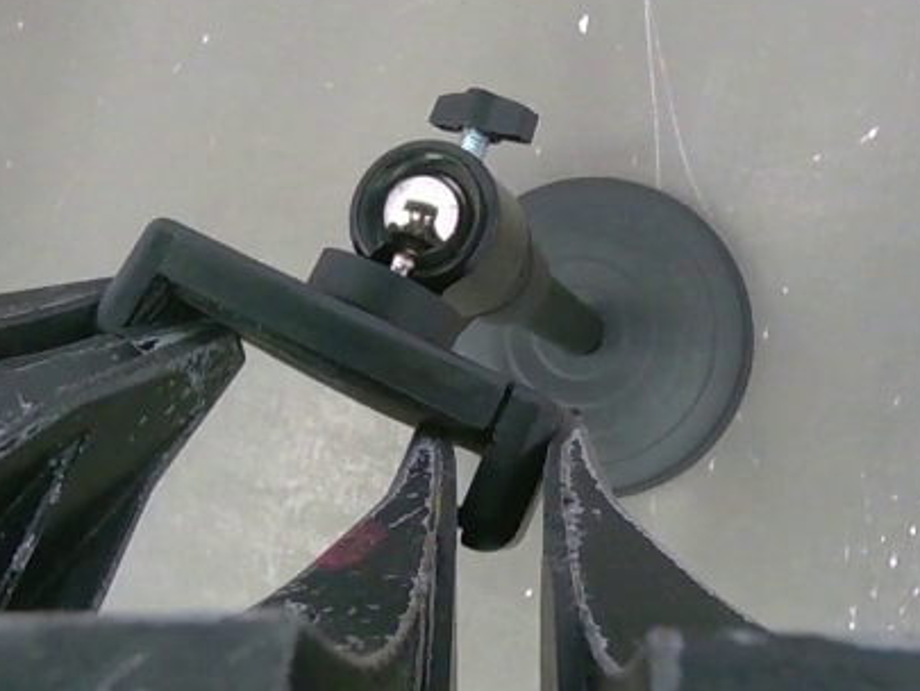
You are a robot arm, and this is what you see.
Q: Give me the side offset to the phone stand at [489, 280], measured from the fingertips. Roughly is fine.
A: 4 millimetres to the left
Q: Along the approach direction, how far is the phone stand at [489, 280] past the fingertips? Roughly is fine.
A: 27 millimetres
